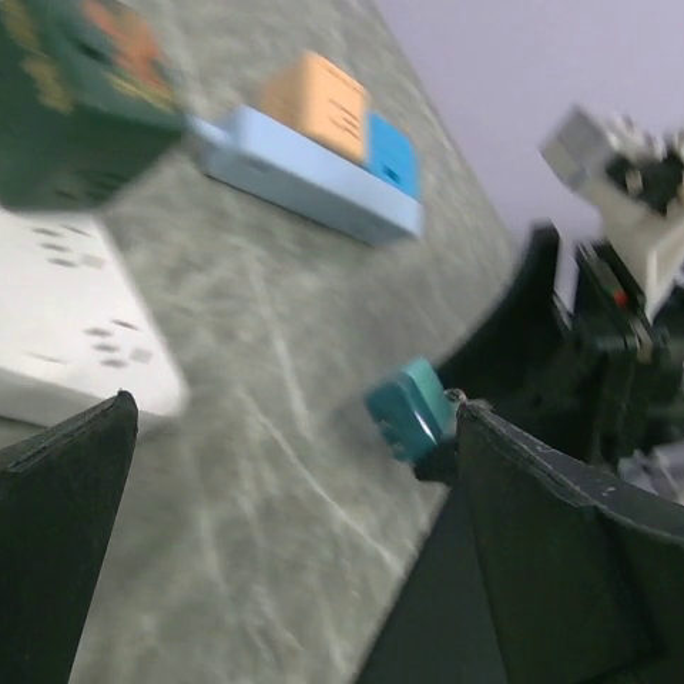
Which direction, left or right, do you sweep the dark green cube plug to get it closer to the gripper, as the camera sees it?
A: left B: right
B
Which edge of the image, right or left, should be trimmed inward to remove the dark green cube plug while keeping the blue cube at (392, 163)?
A: left B: right
A
If a point cloud filter discards everything beyond a cutoff distance, which of the dark green cube plug or the blue cube at (392, 163) could survive while the other is cut?
A: the dark green cube plug B: the blue cube
A
If a fog effect that thickens with distance were added to this image, which of the dark green cube plug or the orange cube at (312, 99) would stay more clearly visible?
A: the orange cube B: the dark green cube plug
B
